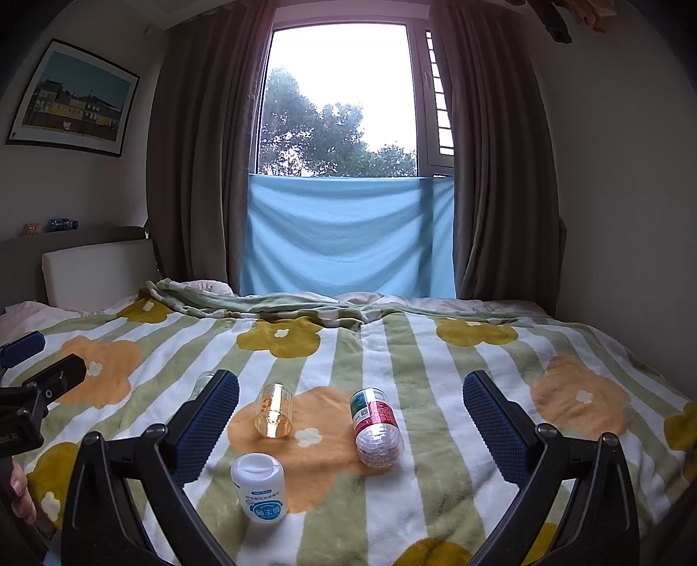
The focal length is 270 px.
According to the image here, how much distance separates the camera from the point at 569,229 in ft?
3.03

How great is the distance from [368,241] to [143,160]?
1.36m

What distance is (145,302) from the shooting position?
0.79 m

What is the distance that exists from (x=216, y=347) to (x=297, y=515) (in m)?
0.52

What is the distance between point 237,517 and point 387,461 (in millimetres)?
211

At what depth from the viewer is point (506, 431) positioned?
0.07 m

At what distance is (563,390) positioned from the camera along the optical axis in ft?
1.37

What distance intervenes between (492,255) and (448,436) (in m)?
0.98

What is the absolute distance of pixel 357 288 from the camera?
133.9cm

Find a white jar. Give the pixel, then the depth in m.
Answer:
[260,486], 0.217 m

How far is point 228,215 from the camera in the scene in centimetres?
111.5

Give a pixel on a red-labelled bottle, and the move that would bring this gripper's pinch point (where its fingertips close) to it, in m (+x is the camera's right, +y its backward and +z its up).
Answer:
(376, 420), offset (0.036, -0.212, -0.131)

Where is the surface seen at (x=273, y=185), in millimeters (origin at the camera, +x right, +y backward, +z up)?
(-380, -1228, 571)

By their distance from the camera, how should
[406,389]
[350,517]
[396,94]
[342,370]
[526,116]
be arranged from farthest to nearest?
[396,94], [526,116], [342,370], [406,389], [350,517]

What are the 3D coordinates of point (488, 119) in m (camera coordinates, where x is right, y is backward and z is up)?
(0.648, -0.918, 0.833)

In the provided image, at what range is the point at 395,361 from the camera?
1.995 feet

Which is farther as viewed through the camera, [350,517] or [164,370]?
[164,370]

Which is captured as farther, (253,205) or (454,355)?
(253,205)

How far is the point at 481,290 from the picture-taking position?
113.9 cm
